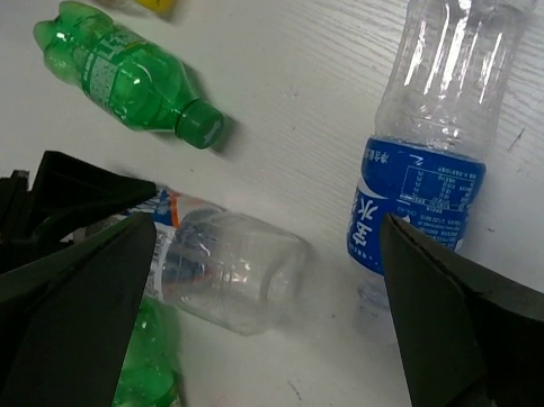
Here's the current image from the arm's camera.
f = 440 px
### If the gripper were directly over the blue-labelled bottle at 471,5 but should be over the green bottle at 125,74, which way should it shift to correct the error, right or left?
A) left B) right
A)

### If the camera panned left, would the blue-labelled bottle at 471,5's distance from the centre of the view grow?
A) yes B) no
A)

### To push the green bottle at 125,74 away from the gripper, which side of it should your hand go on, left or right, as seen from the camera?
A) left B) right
B)

